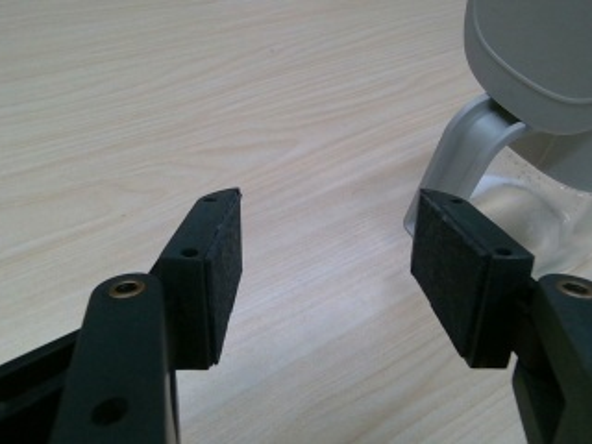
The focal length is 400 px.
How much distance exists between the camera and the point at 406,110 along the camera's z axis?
308 mm

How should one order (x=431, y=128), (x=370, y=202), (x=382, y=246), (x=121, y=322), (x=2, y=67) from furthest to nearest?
(x=2, y=67)
(x=431, y=128)
(x=370, y=202)
(x=382, y=246)
(x=121, y=322)

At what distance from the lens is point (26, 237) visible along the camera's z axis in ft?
0.698

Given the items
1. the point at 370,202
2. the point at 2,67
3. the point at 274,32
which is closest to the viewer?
the point at 370,202

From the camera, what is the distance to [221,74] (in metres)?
0.328

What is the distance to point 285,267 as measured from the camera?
0.208 metres

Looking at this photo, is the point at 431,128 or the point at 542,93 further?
the point at 431,128

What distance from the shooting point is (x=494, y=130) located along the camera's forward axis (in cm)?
14.9

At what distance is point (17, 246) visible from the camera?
0.208 metres

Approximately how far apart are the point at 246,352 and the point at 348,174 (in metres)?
0.130

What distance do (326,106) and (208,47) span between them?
13.2cm

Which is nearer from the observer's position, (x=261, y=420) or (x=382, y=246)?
(x=261, y=420)

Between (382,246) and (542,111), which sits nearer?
(542,111)

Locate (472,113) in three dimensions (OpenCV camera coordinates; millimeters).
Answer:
(69, -42, 155)

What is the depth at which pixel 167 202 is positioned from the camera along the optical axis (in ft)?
0.766

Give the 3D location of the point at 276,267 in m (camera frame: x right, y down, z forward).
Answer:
(-0.010, 0.023, 0.208)

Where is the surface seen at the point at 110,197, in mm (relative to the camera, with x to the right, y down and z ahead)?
(-108, -14, 234)

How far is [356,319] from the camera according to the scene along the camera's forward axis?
19.1 centimetres

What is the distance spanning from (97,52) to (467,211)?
1.154ft

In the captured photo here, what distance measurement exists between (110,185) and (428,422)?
209mm

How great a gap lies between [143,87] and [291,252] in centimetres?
19.1

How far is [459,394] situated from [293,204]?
13.0 cm

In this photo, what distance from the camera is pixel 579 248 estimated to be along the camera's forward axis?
225mm
